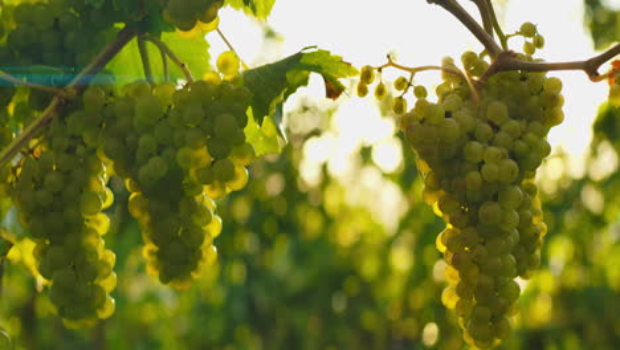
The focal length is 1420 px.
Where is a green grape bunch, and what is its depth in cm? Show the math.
Pixel: (179, 163)
Edges: (168, 283), (221, 55)
Apparent size = √((221 - 168)² + (283 - 55)²) = 234 px
Real size ≈ 16.3 cm
Depth = focal length × real size / apparent size = 1420 × 16.3 / 234 = 98.9 cm
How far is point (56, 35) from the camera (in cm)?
105.2
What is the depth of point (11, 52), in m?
1.058
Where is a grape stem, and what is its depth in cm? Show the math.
Pixel: (429, 68)
Edges: (375, 66), (473, 84)
Apparent size = √((473 - 375)² + (84 - 66)²) = 100 px
Real size ≈ 7.1 cm
Depth = focal length × real size / apparent size = 1420 × 7.1 / 100 = 100.8 cm
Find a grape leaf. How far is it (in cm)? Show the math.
Pixel: (293, 78)
Edges: (251, 90), (350, 64)
Apparent size = √((350 - 251)² + (90 - 64)²) = 102 px
Real size ≈ 7.7 cm
Depth = focal length × real size / apparent size = 1420 × 7.7 / 102 = 107.2 cm
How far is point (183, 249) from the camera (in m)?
1.009
